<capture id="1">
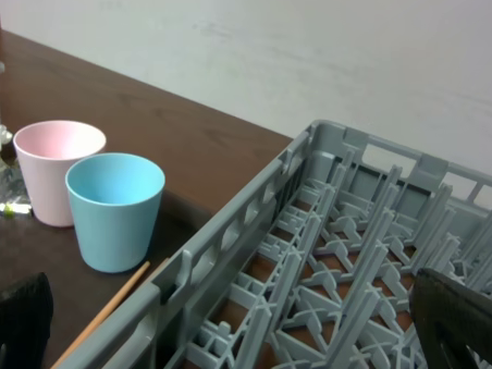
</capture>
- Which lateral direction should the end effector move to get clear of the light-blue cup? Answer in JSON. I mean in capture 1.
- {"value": "right"}
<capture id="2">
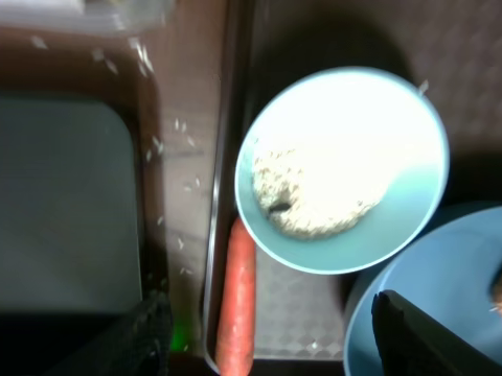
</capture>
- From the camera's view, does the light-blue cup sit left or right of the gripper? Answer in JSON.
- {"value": "right"}
